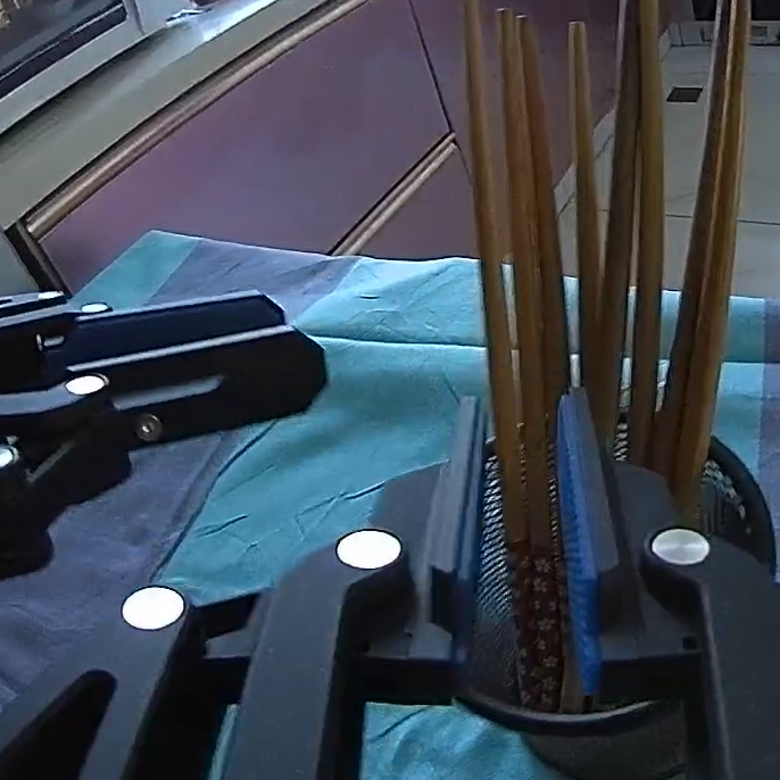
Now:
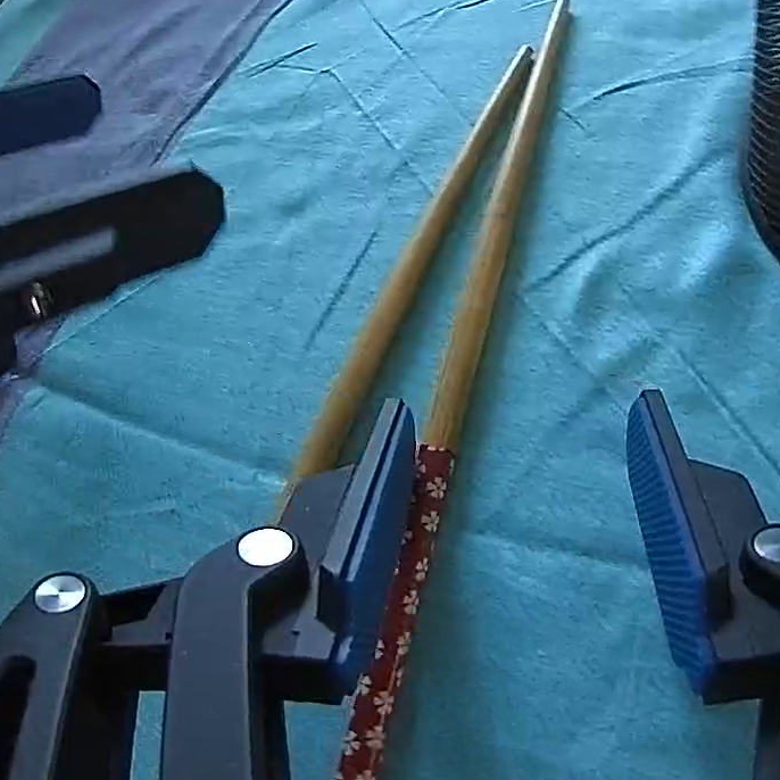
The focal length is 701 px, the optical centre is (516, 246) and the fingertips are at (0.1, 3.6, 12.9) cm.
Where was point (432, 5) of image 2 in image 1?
[327, 492]
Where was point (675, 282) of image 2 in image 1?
[454, 747]
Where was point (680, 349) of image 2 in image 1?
out of view
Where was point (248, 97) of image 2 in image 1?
[202, 555]
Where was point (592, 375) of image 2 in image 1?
out of view
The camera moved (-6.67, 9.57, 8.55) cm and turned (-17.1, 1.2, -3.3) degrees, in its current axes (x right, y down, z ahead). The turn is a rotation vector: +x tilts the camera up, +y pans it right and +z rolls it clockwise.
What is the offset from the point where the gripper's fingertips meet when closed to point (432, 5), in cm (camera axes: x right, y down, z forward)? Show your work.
Match in image 1: (327, 492)
Lens distortion: too large to triangulate
Depth by eye ≈ 22.3 cm
Right of the camera ≈ -2.8 cm
Down from the camera ≈ -8.1 cm
Offset = (right, down, depth) - fingertips = (-2.8, -8.1, 22.3) - (0.1, 3.6, 12.9) = (-2.9, -11.7, 9.4) cm
Would the fingertips close on that exact spot? no
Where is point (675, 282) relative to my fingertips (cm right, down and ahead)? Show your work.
Match in image 1: (454, 747)
Lens distortion: too large to triangulate
Depth by eye ≈ 14.4 cm
Right of the camera = (x - centre x) × depth / focal length = (675 - 516) × 14.4 / 701 = 3.3 cm
Down from the camera = (y - centre y) × depth / focal length = (282 - 246) × 14.4 / 701 = 0.7 cm
Offset = (right, down, depth) - fingertips = (3.3, 0.7, 14.4) - (0.1, 3.6, 12.9) = (3.2, -2.9, 1.5) cm
Would the fingertips close on that exact spot? no
